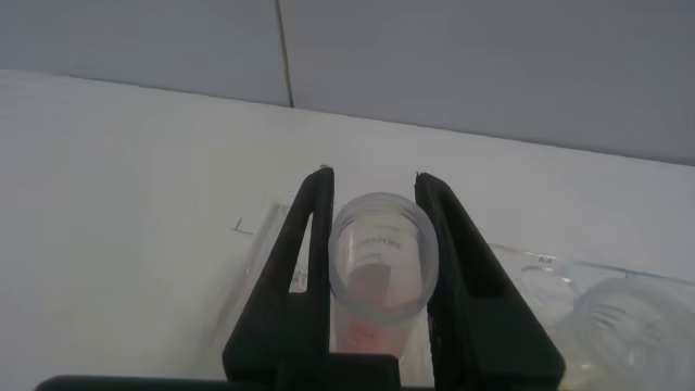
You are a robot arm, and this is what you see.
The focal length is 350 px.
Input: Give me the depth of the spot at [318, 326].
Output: 72 millimetres.
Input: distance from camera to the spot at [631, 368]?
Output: 196 millimetres.
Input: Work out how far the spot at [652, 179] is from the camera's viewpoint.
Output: 299 millimetres.
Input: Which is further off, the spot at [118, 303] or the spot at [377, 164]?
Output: The spot at [377, 164].
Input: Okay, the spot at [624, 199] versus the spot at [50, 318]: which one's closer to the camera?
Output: The spot at [50, 318].
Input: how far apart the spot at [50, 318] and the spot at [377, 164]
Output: 263 millimetres.
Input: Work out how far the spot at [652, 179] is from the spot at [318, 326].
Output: 355 millimetres.
